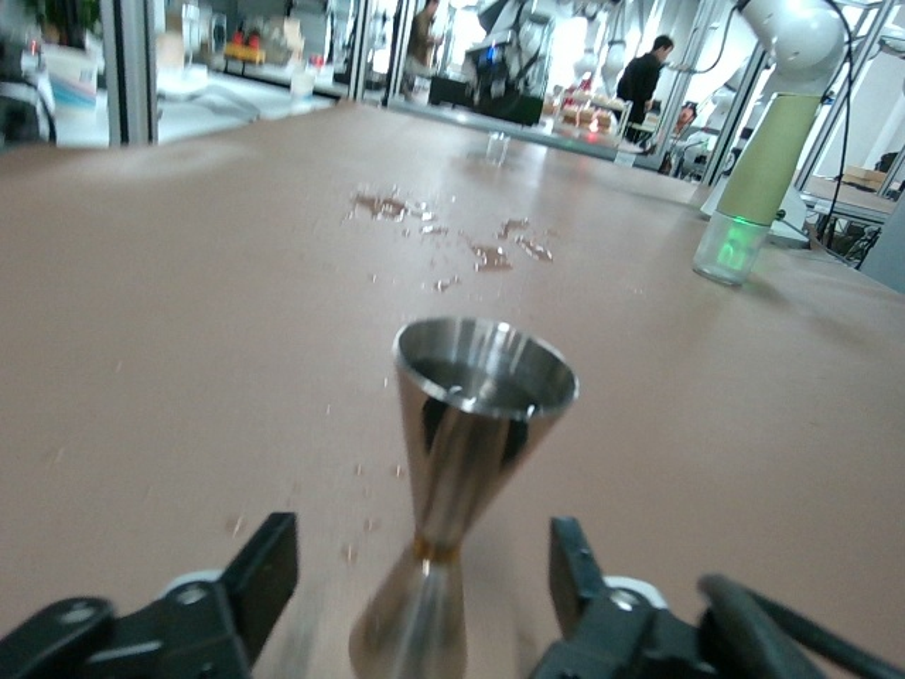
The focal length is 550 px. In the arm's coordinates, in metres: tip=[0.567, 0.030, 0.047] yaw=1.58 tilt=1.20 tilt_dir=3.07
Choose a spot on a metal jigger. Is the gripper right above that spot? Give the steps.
Metal jigger: at (485, 388)
Spot straight below the gripper: (422, 553)
Gap right in the image ~ 0.007 m
Gap up in the image ~ 0.004 m
Image right, in the arm's axes = (cos(yaw), sin(yaw)) = (cos(1.58), sin(1.58)) = (-0.009, 1.000)
Image up, in the arm's axes = (-sin(yaw), cos(yaw)) = (-1.000, -0.009)
Move = gap right * image right + gap up * image up = 0.007 * (-0.009, 1.000) + 0.004 * (-1.000, -0.009) = (-0.004, 0.007) m
Goal = tip + move = (0.567, 0.030) + (-0.004, 0.007) = (0.563, 0.037) m
Distance to move = sqrt((-0.004)**2 + 0.007**2) = 0.008 m
Lined up (within 0.02 m)? 0.008 < 0.02, so yes
